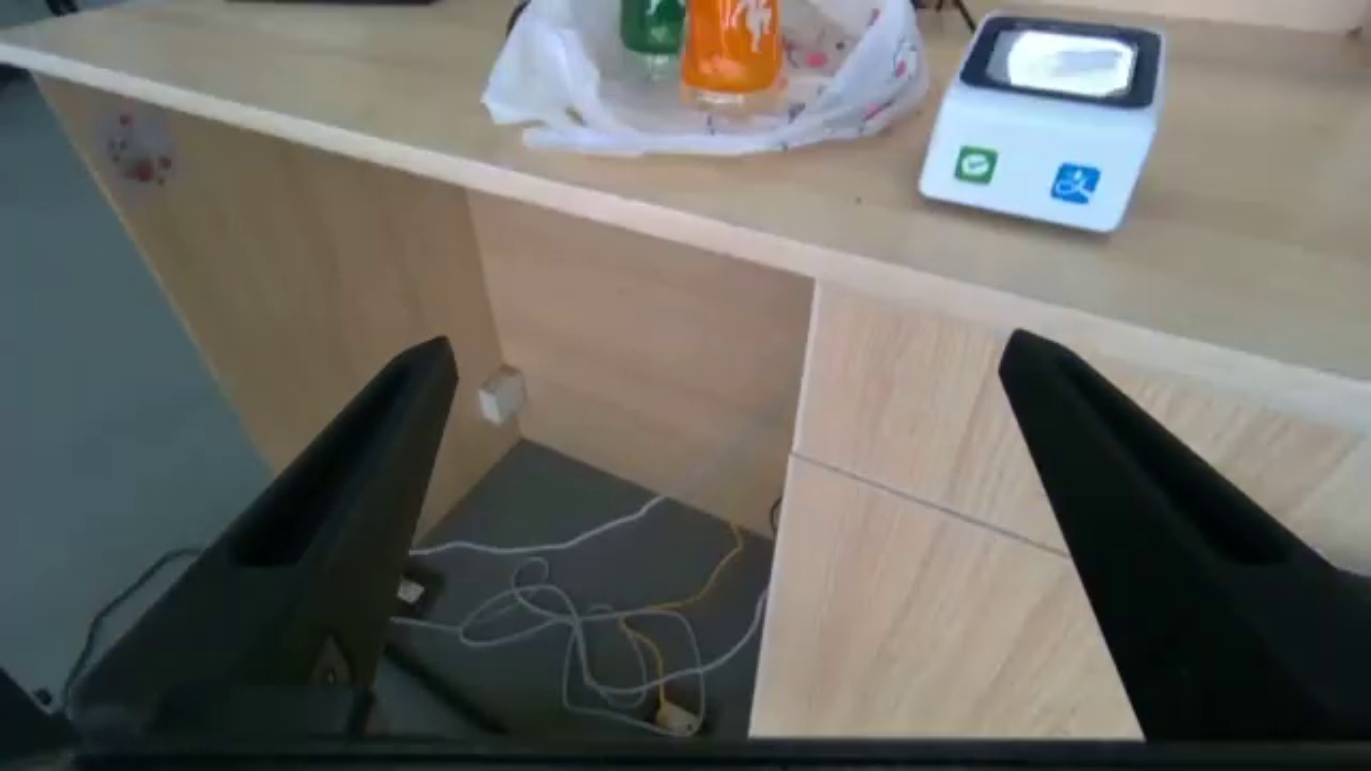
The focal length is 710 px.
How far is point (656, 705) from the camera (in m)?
1.17
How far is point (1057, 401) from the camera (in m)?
0.11
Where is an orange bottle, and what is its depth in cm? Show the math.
Pixel: (731, 56)
Edges: (684, 52), (780, 52)
Size in the image = 780 − 684 = 96 px
Real size ≈ 5.9 cm
Distance from the camera = focal length × real size / size in the image = 710 × 5.9 / 96 = 43.6 cm
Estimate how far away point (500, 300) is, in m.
1.34
